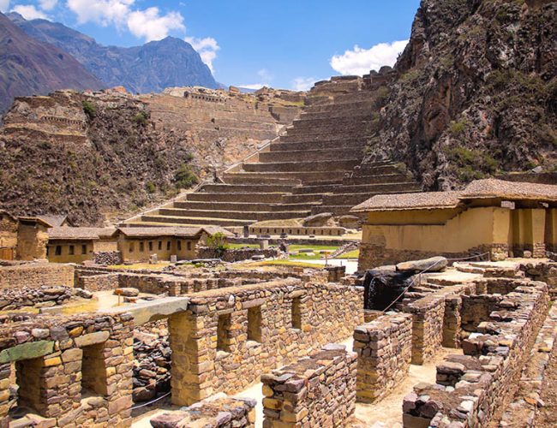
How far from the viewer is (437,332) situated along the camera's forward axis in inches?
388

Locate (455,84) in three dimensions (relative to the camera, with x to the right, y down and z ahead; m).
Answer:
(19.64, -14.41, 57.16)

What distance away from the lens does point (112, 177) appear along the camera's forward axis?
250 feet

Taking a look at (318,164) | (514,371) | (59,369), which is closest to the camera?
(59,369)

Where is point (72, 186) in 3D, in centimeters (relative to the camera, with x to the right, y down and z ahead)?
(-2679, -362, 6694)

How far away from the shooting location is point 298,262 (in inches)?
1000

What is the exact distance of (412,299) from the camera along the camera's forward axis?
11305mm

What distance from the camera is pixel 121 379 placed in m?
6.80

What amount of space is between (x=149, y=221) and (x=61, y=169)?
14119 millimetres

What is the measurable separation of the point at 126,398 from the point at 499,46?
57041 mm

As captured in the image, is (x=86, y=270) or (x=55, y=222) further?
(x=55, y=222)

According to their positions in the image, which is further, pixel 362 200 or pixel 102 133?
pixel 102 133

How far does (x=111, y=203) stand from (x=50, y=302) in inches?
2392

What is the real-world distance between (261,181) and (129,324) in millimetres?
68926

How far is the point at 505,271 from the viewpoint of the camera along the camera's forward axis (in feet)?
47.0

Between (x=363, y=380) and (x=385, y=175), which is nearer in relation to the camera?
(x=363, y=380)

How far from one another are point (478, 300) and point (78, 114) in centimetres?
7537

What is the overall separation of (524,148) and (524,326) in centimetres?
4405

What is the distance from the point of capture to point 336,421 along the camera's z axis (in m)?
6.36

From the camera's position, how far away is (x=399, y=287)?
1335 centimetres

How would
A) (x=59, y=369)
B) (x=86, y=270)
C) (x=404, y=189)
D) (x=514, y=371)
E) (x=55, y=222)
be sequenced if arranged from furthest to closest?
(x=404, y=189)
(x=55, y=222)
(x=86, y=270)
(x=514, y=371)
(x=59, y=369)

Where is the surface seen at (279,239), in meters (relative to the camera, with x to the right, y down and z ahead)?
(0.11, 2.19, 44.69)

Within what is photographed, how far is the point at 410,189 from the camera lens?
56812 millimetres
